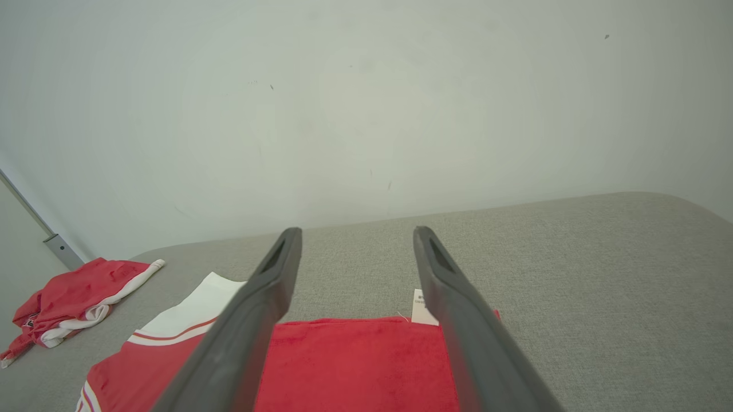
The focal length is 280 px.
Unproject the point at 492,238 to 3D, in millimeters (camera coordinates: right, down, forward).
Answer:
(160, 44, 355)

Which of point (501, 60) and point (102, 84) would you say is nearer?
point (501, 60)

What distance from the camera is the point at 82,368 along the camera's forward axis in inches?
12.60

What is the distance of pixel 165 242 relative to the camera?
2.632ft

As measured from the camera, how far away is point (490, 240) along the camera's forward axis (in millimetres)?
354

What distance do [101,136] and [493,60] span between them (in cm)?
88.0

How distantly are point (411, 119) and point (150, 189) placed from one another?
2.221 ft

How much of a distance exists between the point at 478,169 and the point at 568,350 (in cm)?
37.2

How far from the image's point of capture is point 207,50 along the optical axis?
20.52 inches

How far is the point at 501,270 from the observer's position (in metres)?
0.302

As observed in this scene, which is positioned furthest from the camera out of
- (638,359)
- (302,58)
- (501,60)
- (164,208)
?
(164,208)

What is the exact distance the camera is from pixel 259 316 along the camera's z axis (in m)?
0.071

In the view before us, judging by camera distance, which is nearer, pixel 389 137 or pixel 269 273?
pixel 269 273

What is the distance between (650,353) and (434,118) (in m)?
0.416

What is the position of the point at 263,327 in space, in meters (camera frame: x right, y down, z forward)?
(-0.026, 0.031, 0.071)

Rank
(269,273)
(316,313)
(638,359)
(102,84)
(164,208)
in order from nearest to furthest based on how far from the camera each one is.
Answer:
(269,273), (638,359), (316,313), (102,84), (164,208)

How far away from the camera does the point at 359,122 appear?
53.4 cm

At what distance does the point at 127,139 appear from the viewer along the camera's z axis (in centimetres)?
65.2

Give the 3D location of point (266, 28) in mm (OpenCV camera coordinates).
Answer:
(-173, -306, 485)

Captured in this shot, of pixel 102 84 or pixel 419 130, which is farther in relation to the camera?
pixel 102 84

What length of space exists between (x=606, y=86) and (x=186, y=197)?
0.894 meters

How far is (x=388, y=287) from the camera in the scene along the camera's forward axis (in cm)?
31.8

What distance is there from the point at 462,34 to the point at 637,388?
1.548 ft
